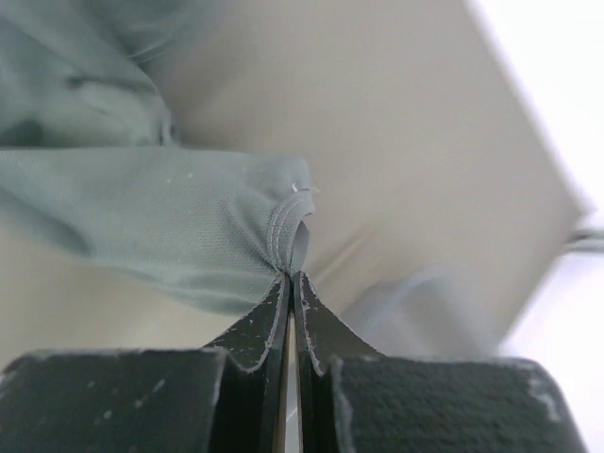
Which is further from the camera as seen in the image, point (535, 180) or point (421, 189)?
point (535, 180)

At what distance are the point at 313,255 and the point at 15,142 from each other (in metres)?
0.248

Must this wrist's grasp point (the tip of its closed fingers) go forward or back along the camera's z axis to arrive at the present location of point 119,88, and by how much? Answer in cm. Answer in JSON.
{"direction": "forward", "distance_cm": 9.9}

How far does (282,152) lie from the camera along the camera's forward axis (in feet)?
1.137

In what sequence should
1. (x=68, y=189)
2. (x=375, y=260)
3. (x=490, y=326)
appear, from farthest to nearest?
1. (x=490, y=326)
2. (x=375, y=260)
3. (x=68, y=189)

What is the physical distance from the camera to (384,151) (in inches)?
15.51

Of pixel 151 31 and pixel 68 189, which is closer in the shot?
pixel 68 189

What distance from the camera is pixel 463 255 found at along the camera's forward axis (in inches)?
17.53

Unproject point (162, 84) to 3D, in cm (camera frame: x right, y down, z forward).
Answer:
(-11.5, -12.0, 30.2)

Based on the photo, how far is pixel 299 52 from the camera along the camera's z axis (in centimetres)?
35.2

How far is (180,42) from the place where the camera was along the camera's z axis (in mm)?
307

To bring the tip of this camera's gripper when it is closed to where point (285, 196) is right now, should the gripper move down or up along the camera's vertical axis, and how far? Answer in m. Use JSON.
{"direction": "up", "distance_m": 0.035}

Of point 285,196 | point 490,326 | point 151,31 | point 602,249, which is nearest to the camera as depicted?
point 285,196

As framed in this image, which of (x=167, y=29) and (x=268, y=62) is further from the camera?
(x=268, y=62)

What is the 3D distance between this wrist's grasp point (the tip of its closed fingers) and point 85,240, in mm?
158

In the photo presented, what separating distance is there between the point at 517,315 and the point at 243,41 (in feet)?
1.543

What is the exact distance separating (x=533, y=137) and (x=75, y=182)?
0.535 meters

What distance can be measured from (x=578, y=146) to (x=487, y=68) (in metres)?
0.173

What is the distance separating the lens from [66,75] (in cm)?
23.8

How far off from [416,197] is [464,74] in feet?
0.549

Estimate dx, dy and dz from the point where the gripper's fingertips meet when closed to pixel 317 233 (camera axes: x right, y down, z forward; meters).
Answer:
(0.019, -0.016, 0.215)

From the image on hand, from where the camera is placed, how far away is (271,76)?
34.0cm

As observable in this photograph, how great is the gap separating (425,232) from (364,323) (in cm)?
12.5

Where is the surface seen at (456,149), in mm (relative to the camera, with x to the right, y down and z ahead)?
(183, -95, 437)

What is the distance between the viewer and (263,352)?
2.87 inches

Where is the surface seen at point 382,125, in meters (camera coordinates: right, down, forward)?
(0.086, -0.110, 0.393)

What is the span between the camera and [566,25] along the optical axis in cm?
40.7
